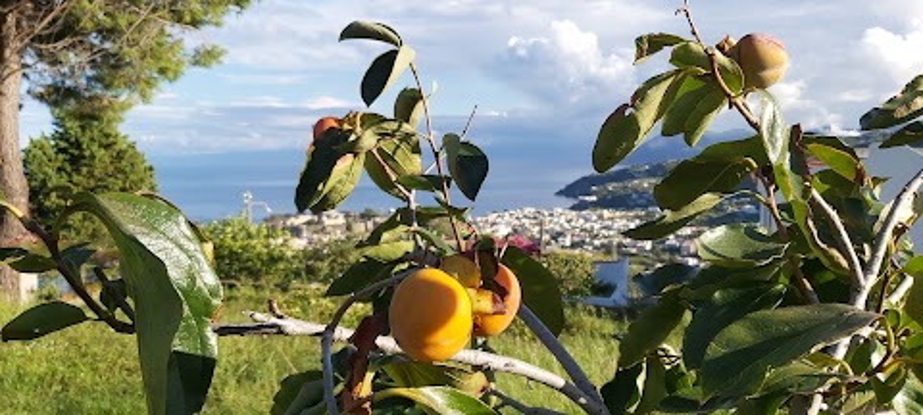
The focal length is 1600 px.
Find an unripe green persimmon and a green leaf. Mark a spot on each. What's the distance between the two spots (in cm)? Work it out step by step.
Unripe green persimmon: pixel (760, 60), depth ≈ 149.4 cm
Green leaf: pixel (773, 344), depth ≈ 138.5 cm
Gap across the image ≈ 25.7 cm
Depth gap = 149.4 - 138.5 = 10.9 cm
Total distance = √(gap across the image² + depth gap²) = √(25.7² + 10.9²) = 27.9 cm
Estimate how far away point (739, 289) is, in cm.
158.4
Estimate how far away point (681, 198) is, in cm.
164.8
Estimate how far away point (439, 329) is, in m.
1.384
